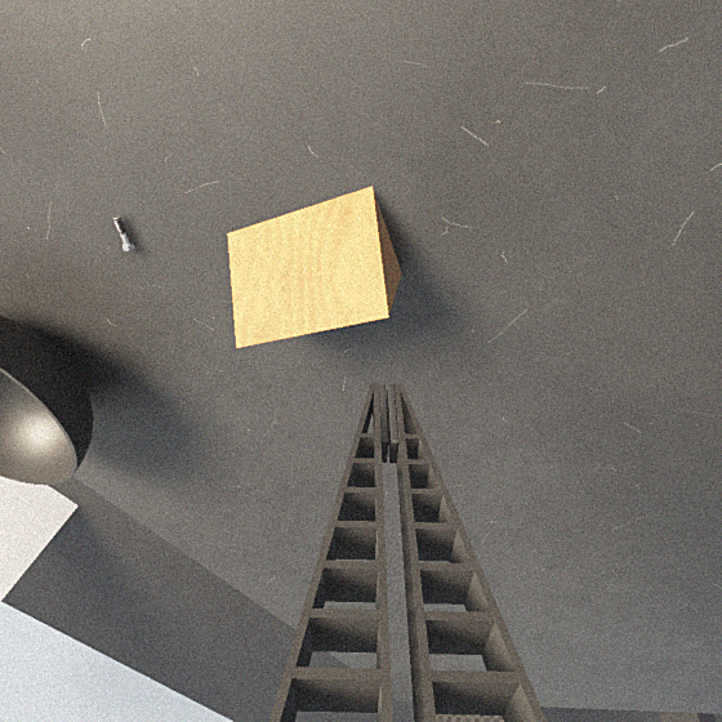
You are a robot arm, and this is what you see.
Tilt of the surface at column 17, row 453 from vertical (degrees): 20
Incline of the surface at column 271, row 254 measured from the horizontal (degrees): 43
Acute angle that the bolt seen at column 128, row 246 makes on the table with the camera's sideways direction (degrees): 86
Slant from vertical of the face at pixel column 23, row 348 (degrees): 23
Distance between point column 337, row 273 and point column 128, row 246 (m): 0.132
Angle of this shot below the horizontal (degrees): 49
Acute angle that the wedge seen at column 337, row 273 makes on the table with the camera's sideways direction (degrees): 21
